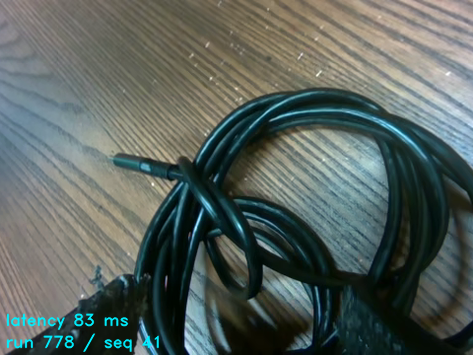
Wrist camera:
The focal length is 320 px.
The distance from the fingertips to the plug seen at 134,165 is 0.116m.
